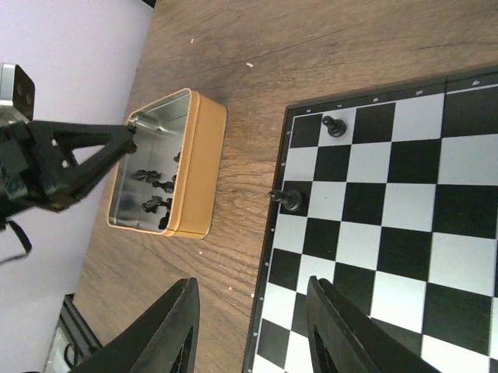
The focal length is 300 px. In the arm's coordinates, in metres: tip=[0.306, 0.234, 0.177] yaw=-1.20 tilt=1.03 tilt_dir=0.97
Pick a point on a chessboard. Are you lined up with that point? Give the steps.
Chessboard: at (393, 223)
Where the gripper would land if lowered straight down: (409, 295)
Offset right in the picture ≈ -0.002 m
Offset up in the picture ≈ 0.048 m
Picture right, in the arm's axes = (cos(yaw), sin(yaw)) = (cos(-1.20), sin(-1.20)) = (0.362, -0.932)
Picture up, in the arm's axes = (-sin(yaw), cos(yaw)) = (0.932, 0.362)
Move = offset right × picture right + offset up × picture up = -0.002 × (0.362, -0.932) + 0.048 × (0.932, 0.362) = (0.044, 0.019) m
Target = tip + move = (0.306, 0.234) + (0.044, 0.019) = (0.350, 0.253) m
Distance to move = √(0.044² + 0.019²) = 0.048 m
Lined up (within 0.02 m)? 0.048 ≥ 0.02, so no
